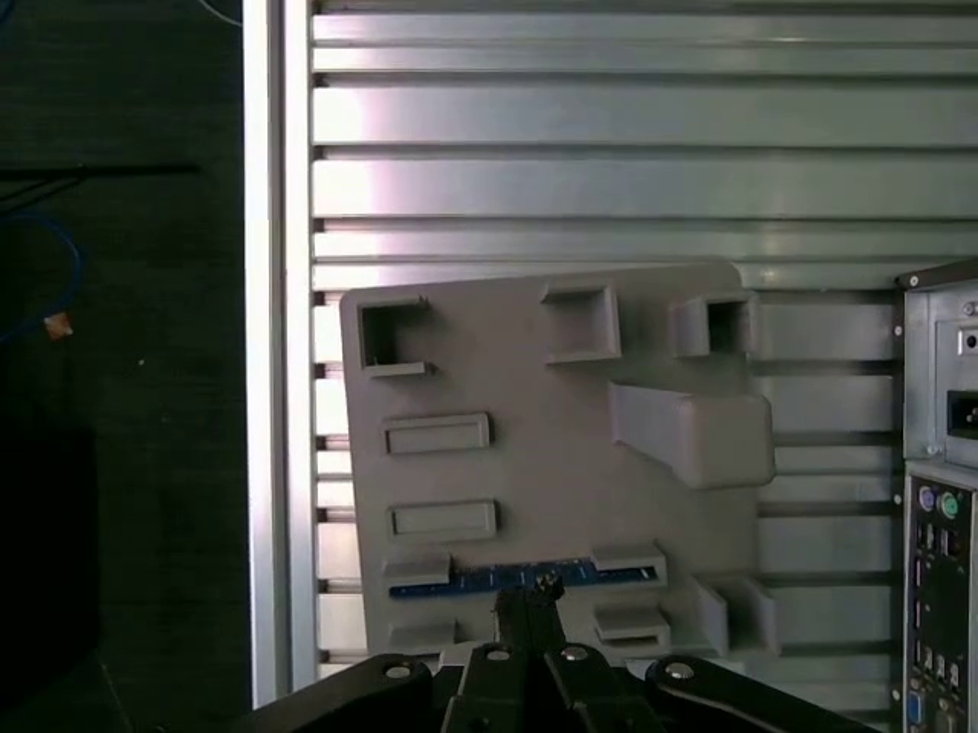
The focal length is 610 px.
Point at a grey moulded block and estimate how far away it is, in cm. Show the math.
Location: (714, 442)
Edge pixels: (687, 484), (694, 396)
Apparent size = sqrt((694 - 687)^2 + (484 - 396)^2) = 88 px
True size ≈ 2.8 cm
Distance = focal length * true size / apparent size = 610 * 2.8 / 88 = 19.4 cm
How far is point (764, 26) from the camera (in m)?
0.329
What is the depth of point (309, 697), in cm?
9.6
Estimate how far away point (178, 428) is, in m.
1.162
